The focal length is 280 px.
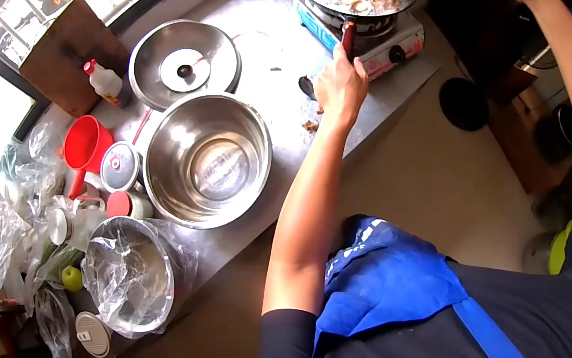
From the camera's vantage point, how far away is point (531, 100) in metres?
1.183

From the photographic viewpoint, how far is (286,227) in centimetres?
41.0

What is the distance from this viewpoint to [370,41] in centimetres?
74.0

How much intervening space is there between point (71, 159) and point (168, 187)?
0.425 m

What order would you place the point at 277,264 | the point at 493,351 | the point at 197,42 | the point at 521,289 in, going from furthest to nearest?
the point at 197,42 > the point at 277,264 > the point at 521,289 > the point at 493,351

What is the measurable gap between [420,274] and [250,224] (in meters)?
0.506

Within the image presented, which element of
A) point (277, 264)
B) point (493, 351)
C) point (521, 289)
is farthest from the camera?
point (277, 264)

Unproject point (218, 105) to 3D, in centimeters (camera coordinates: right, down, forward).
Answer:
(-17.7, -18.7, 69.8)

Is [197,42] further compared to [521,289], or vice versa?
[197,42]

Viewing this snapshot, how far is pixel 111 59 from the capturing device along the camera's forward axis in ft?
2.481

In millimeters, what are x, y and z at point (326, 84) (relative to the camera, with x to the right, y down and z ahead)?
(69, -161, 459)

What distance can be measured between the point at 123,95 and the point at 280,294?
33.62 inches

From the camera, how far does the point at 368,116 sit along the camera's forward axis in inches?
30.18

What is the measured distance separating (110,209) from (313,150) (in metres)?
0.564

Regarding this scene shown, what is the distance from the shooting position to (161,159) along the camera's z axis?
0.674 m

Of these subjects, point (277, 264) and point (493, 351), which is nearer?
point (493, 351)

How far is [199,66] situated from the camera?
0.844 m

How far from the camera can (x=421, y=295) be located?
0.285 meters

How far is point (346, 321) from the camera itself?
0.278m

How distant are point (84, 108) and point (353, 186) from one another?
4.761 feet

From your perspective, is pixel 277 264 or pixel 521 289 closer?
pixel 521 289

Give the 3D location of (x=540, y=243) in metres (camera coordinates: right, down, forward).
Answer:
(1.490, 0.436, 1.126)

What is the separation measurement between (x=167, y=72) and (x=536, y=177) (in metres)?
2.175
